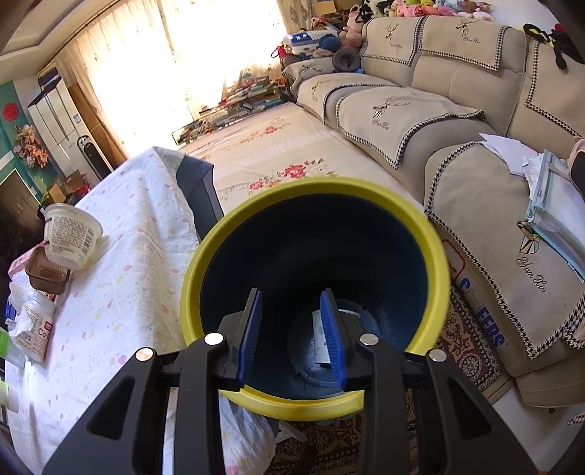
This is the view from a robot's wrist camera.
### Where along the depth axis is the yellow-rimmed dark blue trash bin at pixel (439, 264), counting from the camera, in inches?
5.9 in.

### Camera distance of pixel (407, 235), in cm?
19.6 cm.

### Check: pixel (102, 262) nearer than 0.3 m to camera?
Yep.

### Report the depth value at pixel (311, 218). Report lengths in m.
0.270 m.

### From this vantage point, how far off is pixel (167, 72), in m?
1.790 m.

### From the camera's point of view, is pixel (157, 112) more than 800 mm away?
Yep.

